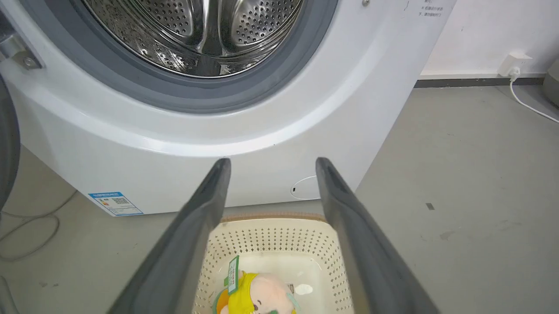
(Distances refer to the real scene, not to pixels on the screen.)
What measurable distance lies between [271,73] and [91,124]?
0.281 metres

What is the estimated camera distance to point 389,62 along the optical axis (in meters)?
0.277

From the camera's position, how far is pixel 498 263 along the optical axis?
46.8 centimetres

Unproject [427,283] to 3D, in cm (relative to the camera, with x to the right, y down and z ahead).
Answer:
(32.7, 28.6, 44.8)

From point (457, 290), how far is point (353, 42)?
55.2 cm

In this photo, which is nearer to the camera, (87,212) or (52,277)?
(52,277)

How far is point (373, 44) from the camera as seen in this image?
27.2cm

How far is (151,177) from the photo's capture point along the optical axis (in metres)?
0.410

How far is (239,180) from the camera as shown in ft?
1.465

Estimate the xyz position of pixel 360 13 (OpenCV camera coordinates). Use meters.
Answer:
(0.098, -0.164, 0.248)

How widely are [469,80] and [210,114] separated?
1169 millimetres

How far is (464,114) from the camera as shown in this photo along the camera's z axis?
32.80 inches

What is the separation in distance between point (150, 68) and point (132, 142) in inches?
4.95

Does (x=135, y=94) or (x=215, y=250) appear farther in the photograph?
(x=215, y=250)

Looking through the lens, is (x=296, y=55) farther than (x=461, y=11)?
No

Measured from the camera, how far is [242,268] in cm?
46.6

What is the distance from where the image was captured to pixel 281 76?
11.72 inches
